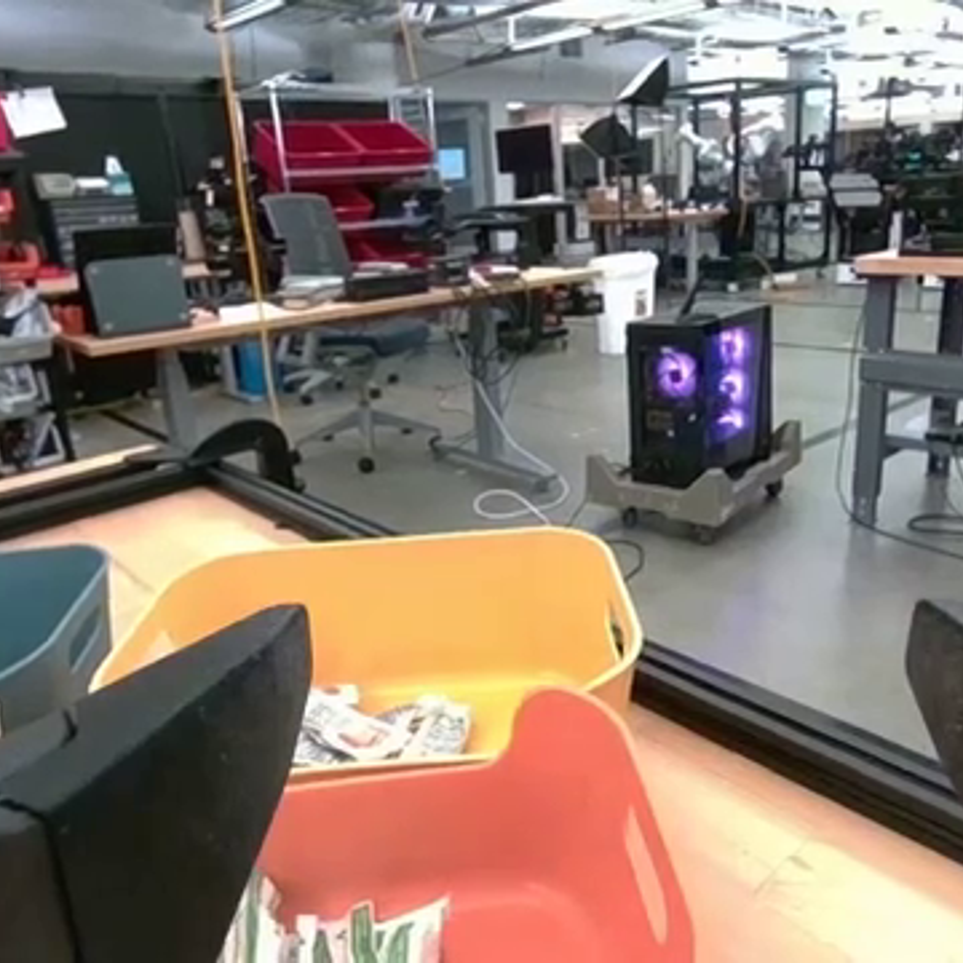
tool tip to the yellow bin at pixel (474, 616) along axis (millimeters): 296
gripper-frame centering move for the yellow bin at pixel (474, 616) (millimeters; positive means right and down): (-34, 163)
